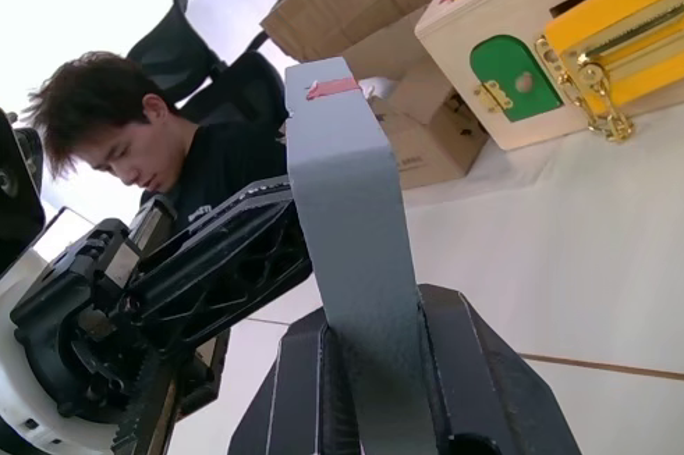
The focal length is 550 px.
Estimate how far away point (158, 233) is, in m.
0.18
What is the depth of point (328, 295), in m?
0.09
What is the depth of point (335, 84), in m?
0.12
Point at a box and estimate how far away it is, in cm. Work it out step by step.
Location: (436, 139)
Opposite edges: (396, 88), (455, 177)
Size in pixels = √((455 - 396)² + (177 - 88)²) = 107 px
Physical size ≈ 9.9 cm
Distance from the camera = focal length · physical size / size in pixels = 550 · 9.9 / 107 = 50.9 cm
